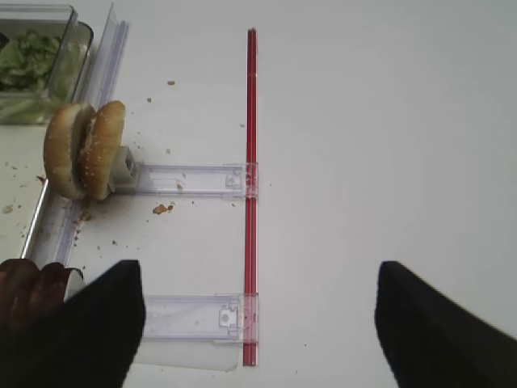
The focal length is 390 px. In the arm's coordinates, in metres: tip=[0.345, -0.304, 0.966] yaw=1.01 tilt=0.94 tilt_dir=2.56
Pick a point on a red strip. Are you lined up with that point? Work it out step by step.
Red strip: pixel (250, 256)
Going straight down, the gripper lands at: (252, 377)
Error right in the image ≈ -0.003 m
Error up in the image ≈ 0.097 m
Image right, in the arm's axes = (cos(yaw), sin(yaw)) = (cos(1.01), sin(1.01)) = (0.532, 0.847)
Image up, in the arm's axes = (-sin(yaw), cos(yaw)) = (-0.847, 0.532)
Move = error right × image right + error up × image up = -0.003 × (0.532, 0.847) + 0.097 × (-0.847, 0.532) = (-0.084, 0.049) m
Target = tip + move = (0.345, -0.304) + (-0.084, 0.049) = (0.261, -0.255) m
Distance to move = √((-0.084)² + 0.049²) = 0.097 m
Lined up (within 0.02 m)? 0.097 ≥ 0.02, so no
